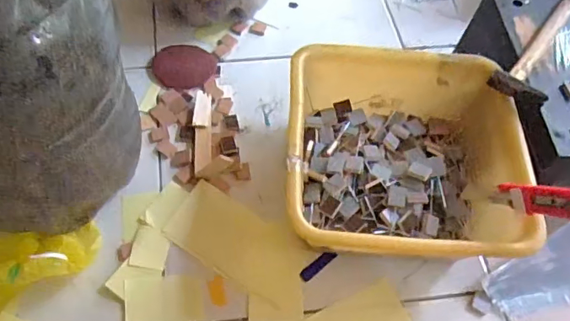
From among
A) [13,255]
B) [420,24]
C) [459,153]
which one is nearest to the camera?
[13,255]

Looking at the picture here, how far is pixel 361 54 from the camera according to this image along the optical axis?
0.64 metres

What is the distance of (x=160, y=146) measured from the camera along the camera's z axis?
2.219 ft

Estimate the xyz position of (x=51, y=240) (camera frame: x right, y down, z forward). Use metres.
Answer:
(-0.280, 0.096, 0.573)

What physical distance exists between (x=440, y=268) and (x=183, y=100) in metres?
0.41

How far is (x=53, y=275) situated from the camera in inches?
20.80

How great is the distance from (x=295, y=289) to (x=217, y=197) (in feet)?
0.51

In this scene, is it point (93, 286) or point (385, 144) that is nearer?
point (93, 286)

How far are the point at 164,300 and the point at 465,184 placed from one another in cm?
39.6

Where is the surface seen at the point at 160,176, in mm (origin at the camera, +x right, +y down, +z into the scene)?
(-167, 21, 652)

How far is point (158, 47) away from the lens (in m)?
0.77

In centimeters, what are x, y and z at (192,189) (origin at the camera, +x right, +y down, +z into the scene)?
(-12.2, 3.8, 64.2)

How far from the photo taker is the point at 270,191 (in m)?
0.66

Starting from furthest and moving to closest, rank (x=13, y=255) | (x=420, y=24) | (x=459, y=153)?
(x=420, y=24) → (x=459, y=153) → (x=13, y=255)

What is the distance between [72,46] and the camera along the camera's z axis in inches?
15.65

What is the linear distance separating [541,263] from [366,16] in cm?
45.9

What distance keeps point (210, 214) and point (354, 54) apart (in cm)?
27.5

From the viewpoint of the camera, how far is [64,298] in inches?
21.65

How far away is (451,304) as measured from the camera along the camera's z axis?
0.60 m

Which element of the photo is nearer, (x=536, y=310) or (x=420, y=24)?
(x=536, y=310)

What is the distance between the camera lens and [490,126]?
630mm

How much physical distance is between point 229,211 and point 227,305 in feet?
0.40

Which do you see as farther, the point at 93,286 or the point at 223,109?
the point at 223,109
